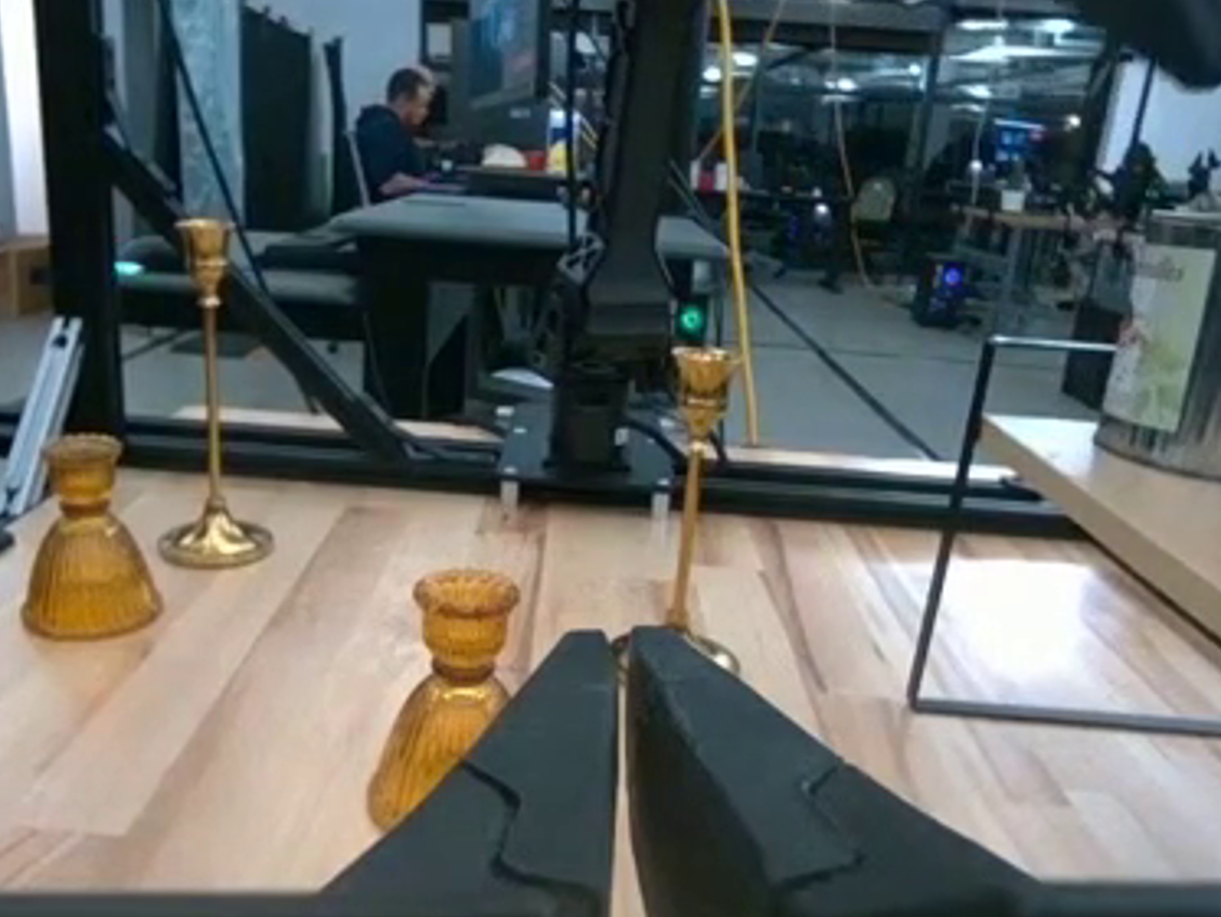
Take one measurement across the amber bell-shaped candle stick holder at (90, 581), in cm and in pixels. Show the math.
True size ≈ 9.9 cm
Edges: (93, 437), (93, 636)
Apparent size = 636 − 437 = 199 px
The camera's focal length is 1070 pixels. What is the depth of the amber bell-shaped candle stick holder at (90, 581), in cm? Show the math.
Depth = focal length × true size ÷ apparent size = 1070 × 9.9 ÷ 199 = 53.2 cm
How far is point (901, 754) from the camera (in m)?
0.47
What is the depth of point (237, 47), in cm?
506.1
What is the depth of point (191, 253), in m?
0.58
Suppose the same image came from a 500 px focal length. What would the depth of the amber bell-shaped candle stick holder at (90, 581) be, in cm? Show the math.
Depth = focal length × true size ÷ apparent size = 500 × 9.9 ÷ 199 = 24.9 cm
